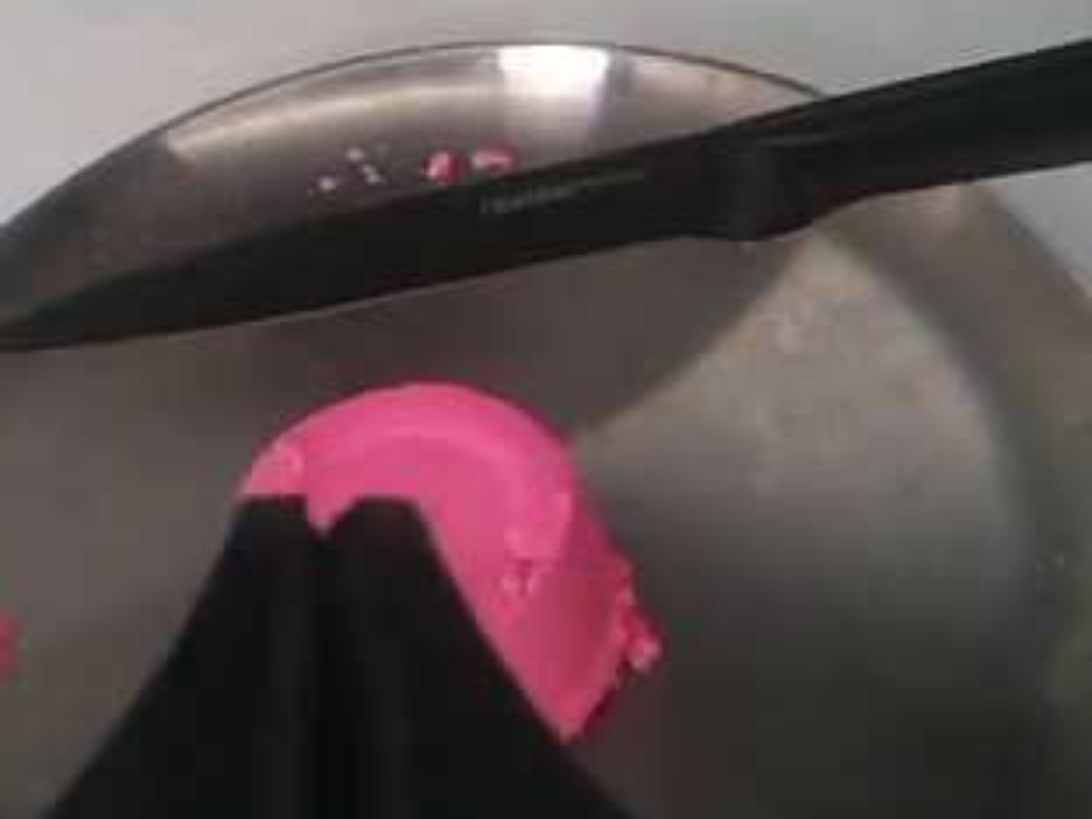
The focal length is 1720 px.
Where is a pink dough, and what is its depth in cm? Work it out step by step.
Position in the image: (505, 505)
Endpoints: (325, 409), (657, 661)
Size in pixels = sqrt((657 - 325)^2 + (661 - 409)^2) = 417 px
True size: about 7.5 cm
Distance from the camera = focal length * true size / size in pixels = 1720 * 7.5 / 417 = 30.9 cm
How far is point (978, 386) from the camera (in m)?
0.34
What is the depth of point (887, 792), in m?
0.28
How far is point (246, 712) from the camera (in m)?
0.09
